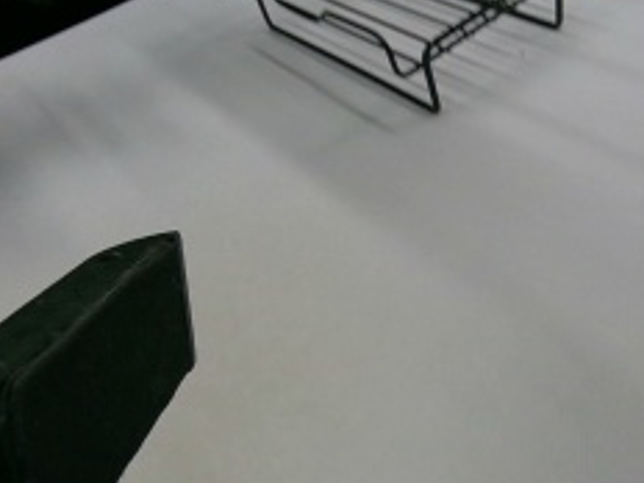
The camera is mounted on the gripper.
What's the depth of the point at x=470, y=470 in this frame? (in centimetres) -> 19.7
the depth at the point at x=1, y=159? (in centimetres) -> 43.9
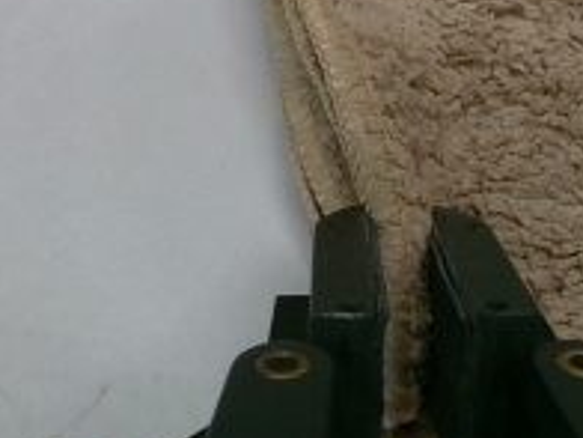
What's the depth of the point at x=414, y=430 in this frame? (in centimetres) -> 8.4
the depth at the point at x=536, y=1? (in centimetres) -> 12.3
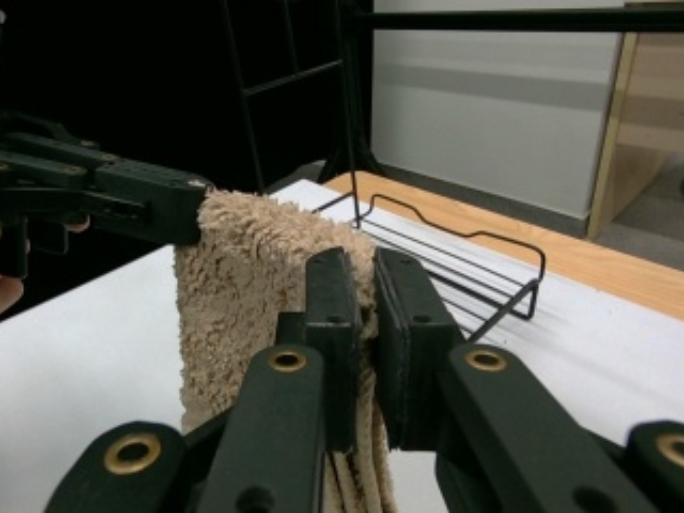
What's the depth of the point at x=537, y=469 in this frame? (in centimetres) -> 5.1
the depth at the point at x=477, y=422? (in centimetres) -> 6.1
